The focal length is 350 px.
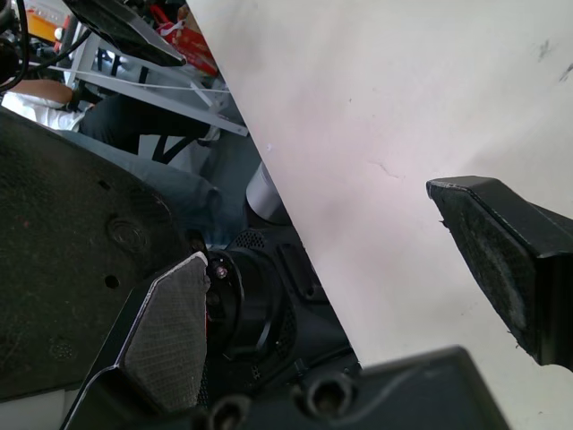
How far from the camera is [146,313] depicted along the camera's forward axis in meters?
0.07

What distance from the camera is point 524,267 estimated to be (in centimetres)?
6.3

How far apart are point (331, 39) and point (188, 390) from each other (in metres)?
0.20

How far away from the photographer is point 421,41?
0.17 m

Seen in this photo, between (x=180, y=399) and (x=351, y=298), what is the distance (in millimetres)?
91

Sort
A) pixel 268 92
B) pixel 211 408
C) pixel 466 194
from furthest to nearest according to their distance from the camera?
pixel 268 92 → pixel 466 194 → pixel 211 408

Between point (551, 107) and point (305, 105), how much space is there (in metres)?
0.12

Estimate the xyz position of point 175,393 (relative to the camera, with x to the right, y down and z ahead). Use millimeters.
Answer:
(-24, 39, 75)

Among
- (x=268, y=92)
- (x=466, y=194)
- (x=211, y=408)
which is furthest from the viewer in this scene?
(x=268, y=92)

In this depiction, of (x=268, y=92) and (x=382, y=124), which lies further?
(x=268, y=92)

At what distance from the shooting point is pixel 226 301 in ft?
0.81

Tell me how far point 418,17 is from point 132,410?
19.7cm

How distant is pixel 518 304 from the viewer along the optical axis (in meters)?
0.07

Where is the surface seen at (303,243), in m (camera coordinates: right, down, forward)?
(0.008, 0.015, 0.177)

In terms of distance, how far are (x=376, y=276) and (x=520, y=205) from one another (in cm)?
8.1

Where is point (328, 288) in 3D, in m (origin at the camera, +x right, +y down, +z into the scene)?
(0.018, 0.034, 0.160)

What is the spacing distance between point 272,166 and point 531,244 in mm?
159

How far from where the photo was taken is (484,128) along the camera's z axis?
5.33 inches

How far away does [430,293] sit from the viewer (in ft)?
0.43

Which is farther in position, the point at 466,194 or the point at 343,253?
the point at 343,253

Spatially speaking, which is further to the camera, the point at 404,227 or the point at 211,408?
the point at 404,227

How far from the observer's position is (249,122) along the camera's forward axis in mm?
234

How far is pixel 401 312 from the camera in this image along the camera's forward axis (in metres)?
0.14
